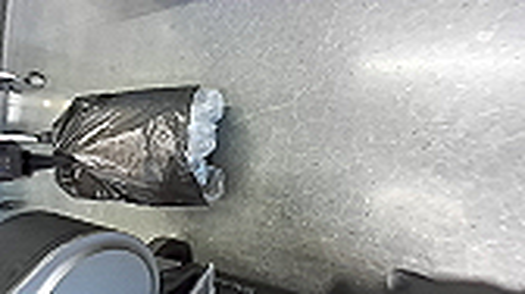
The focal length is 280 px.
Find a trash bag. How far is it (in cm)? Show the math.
Location: (132, 136)
Endpoints: (139, 92), (139, 201)
Size in the image = 201 - 92 = 109 px
True size: about 21.4 cm
Distance = focal length * true size / size in the image = 280 * 21.4 / 109 = 55.0 cm
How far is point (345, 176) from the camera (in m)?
0.542
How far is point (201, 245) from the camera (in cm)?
74.7
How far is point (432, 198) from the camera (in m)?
0.462
